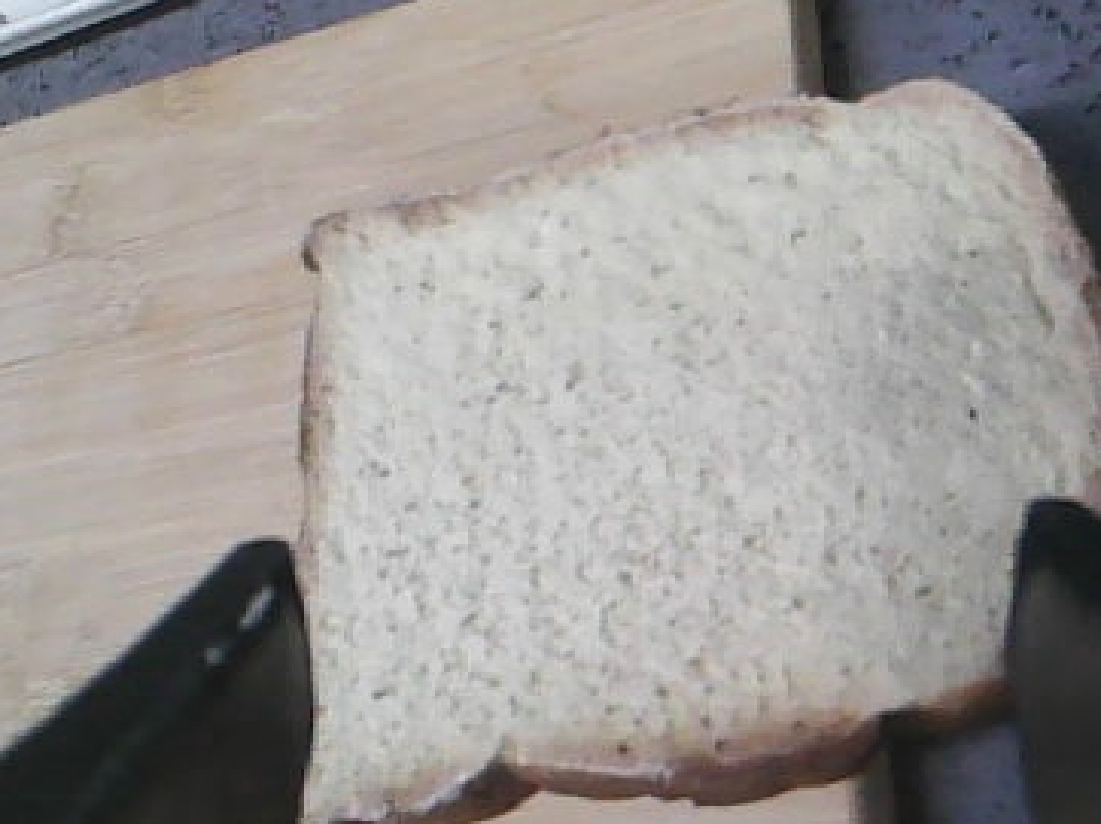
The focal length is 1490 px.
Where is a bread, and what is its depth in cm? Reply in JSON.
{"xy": [694, 412], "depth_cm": 23.4}
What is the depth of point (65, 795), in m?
0.078
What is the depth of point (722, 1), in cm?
28.5
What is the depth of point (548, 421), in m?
0.245
